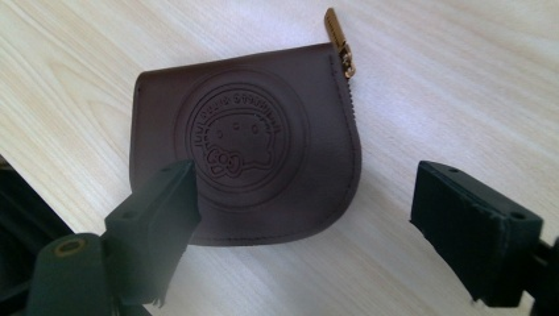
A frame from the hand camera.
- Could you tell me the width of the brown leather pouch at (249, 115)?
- 10.7cm or so.
